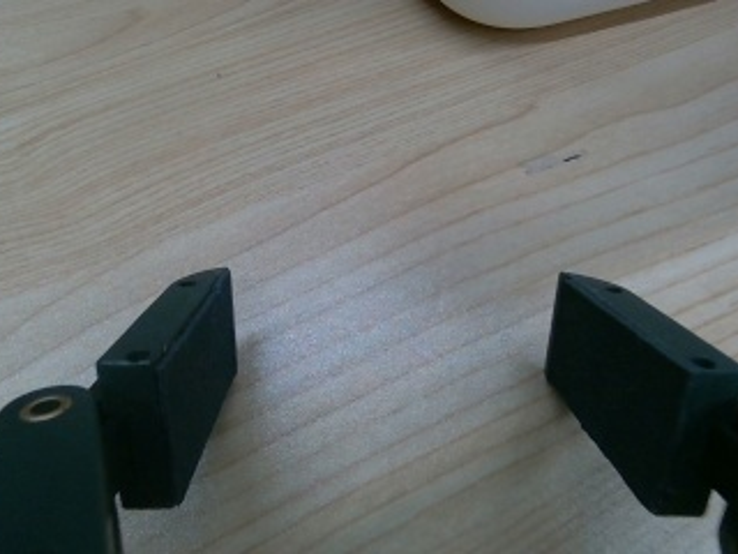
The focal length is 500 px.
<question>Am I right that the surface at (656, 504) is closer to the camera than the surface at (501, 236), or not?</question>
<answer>Yes.</answer>
